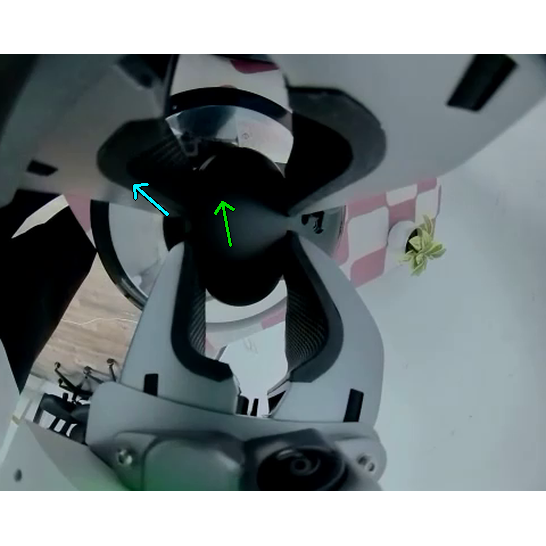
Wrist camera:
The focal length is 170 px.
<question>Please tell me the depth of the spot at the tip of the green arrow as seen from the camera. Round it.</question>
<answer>About 8 cm from the camera.</answer>
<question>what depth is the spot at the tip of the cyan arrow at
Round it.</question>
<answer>About 4 cm from the camera.</answer>
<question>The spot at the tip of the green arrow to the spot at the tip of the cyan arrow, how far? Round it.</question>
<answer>Somewhere around 4 cm.</answer>
